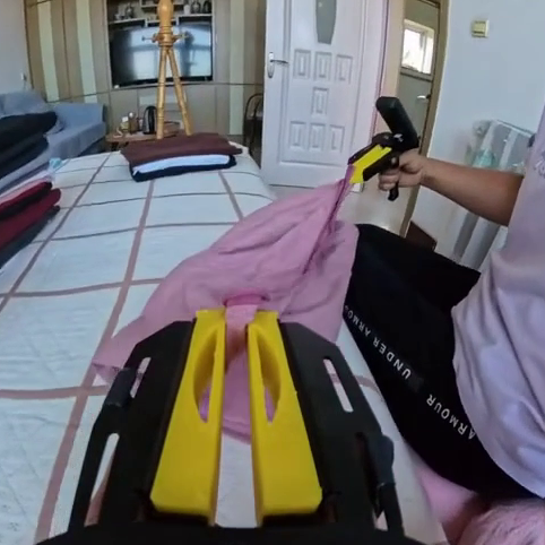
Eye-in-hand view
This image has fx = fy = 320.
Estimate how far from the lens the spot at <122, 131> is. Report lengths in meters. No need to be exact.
Depth: 2.40 m.
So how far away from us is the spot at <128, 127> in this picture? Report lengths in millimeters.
I'd estimate 2373 mm.
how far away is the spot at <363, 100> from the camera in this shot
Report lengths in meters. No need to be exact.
Roughly 2.28 m.
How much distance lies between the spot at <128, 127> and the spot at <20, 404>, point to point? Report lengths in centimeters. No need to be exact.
Close to 272 cm.
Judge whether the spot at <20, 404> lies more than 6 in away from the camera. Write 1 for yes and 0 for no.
1
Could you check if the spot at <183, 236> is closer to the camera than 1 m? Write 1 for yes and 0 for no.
1
